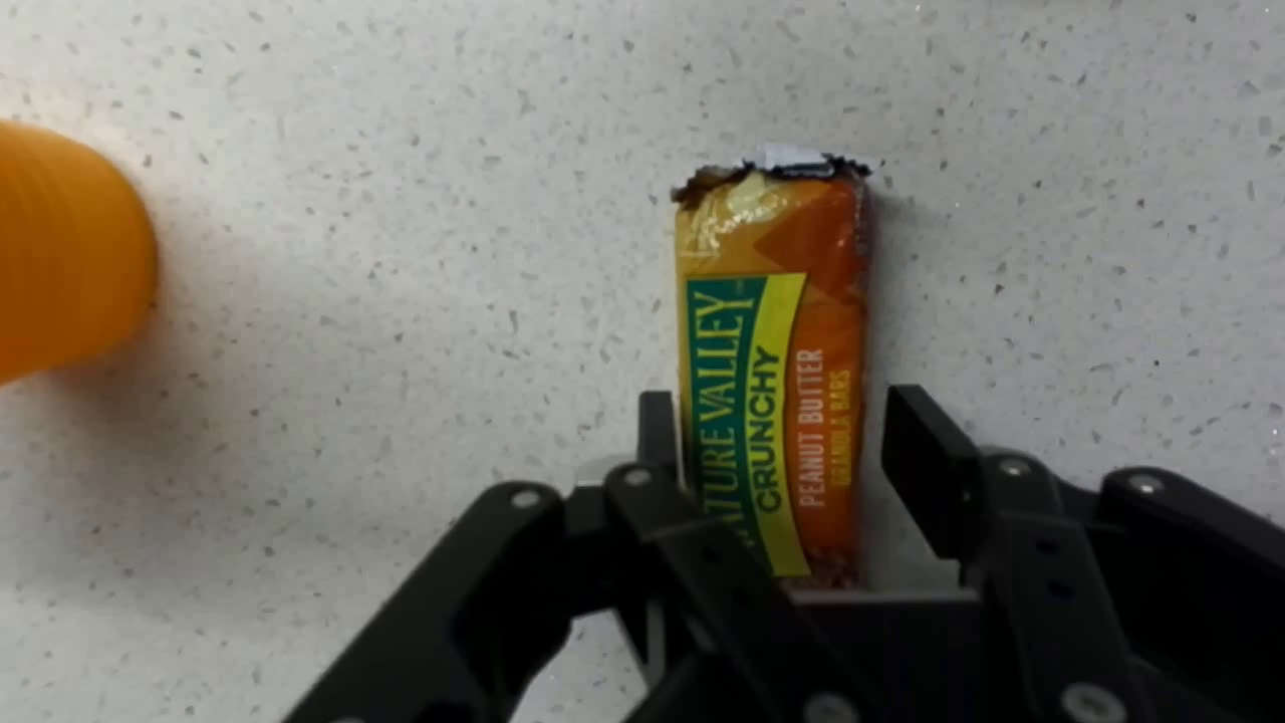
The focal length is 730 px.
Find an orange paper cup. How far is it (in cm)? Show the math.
Pixel: (65, 252)
Opposite edges: (79, 143), (79, 363)
Span in pixels = 363 - 143 = 220 px
True span: about 5.2 cm
Distance = focal length * true span / span in pixels = 730 * 5.2 / 220 = 17.3 cm
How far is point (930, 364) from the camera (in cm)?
17.6
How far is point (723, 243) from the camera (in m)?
0.150
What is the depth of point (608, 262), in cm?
17.7
